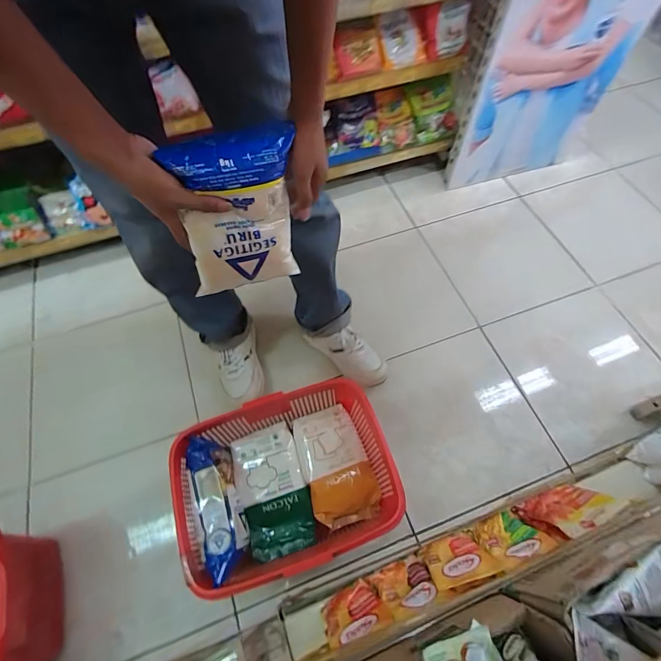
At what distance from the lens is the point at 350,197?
1.221 metres

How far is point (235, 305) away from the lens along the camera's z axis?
2.789ft

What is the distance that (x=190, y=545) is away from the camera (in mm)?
610

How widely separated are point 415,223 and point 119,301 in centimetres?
102.0

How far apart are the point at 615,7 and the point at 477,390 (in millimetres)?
1012

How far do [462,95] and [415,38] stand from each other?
0.848 feet

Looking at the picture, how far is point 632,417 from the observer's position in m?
0.879

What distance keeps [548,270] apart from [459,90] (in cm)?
63.7

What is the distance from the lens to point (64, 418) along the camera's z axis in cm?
98.1

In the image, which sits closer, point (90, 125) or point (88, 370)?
point (90, 125)

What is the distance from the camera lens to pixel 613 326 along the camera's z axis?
3.254 feet

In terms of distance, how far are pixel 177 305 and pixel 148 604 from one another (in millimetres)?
617

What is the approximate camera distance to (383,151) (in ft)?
3.768

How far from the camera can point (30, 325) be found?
1.019m

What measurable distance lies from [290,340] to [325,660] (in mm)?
717

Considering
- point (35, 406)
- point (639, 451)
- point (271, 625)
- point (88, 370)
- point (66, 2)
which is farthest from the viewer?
point (88, 370)

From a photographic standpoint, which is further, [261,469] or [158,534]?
[158,534]

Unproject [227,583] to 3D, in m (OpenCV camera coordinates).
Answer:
(-0.169, 0.414, 0.588)

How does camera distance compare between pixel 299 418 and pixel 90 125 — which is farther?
pixel 299 418

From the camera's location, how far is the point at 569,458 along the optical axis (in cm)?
82.6

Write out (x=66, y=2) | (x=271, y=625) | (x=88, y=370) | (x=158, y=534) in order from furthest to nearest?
1. (x=88, y=370)
2. (x=158, y=534)
3. (x=271, y=625)
4. (x=66, y=2)

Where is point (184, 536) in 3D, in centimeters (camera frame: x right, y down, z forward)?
(-24.8, 35.0, 61.0)

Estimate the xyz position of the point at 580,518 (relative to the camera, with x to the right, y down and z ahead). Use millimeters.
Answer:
(408, 306, 585)
